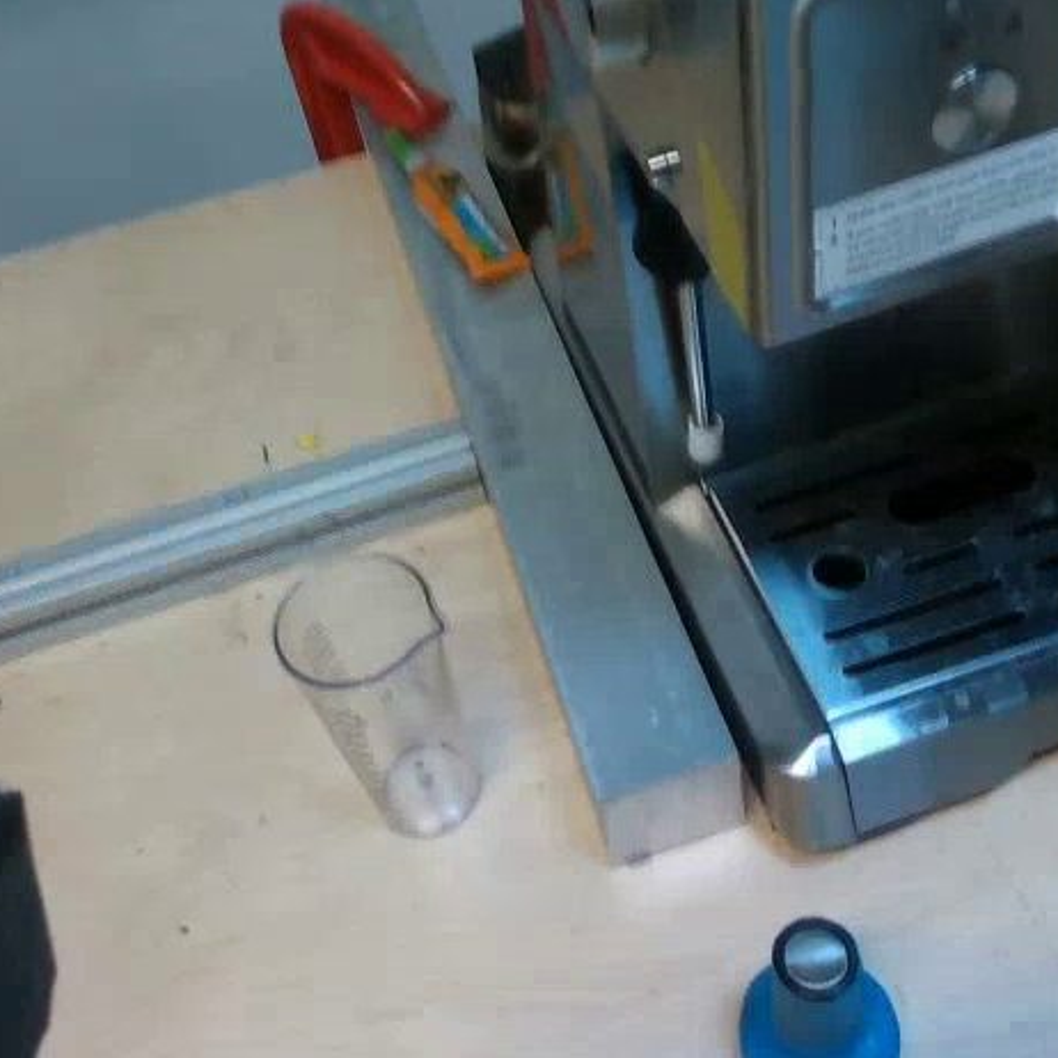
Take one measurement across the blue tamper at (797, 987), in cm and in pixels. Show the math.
Actual size ~ 4.2 cm
Edge pixels: (749, 987), (882, 987)
Size in the image = 882 - 749 = 133 px
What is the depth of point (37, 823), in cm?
55.2
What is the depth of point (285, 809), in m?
0.54
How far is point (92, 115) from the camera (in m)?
1.29
